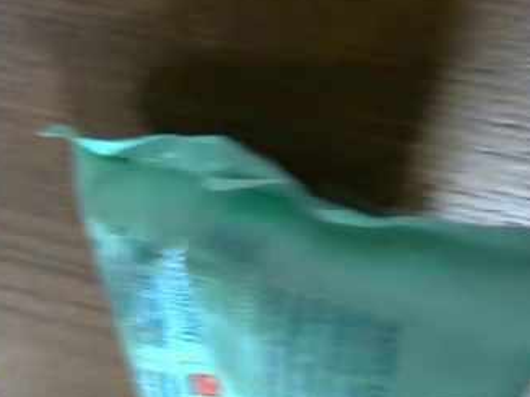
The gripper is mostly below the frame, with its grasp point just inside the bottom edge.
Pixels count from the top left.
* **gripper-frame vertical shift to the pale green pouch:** 2.3 centimeters up.
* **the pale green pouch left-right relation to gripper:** Right.
